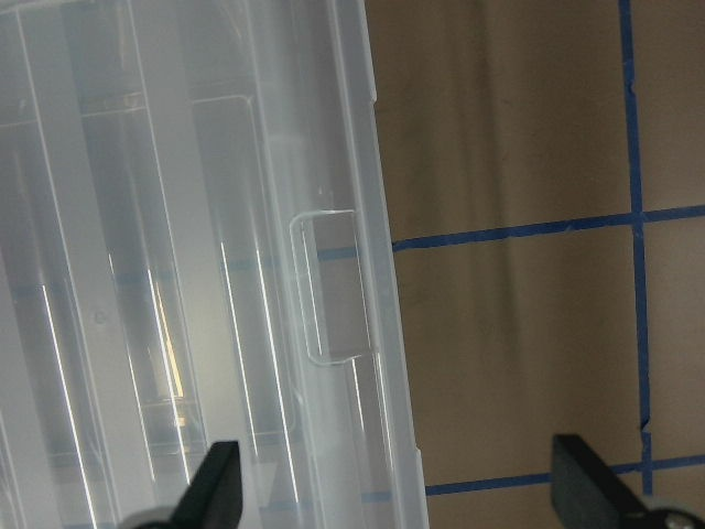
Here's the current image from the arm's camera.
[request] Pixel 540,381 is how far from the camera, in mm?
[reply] 483
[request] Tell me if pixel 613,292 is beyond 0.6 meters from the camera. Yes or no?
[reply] No
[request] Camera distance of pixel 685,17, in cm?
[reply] 43.8
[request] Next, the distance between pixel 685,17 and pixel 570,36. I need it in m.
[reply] 0.101
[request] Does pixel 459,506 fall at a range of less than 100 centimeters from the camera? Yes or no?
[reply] Yes
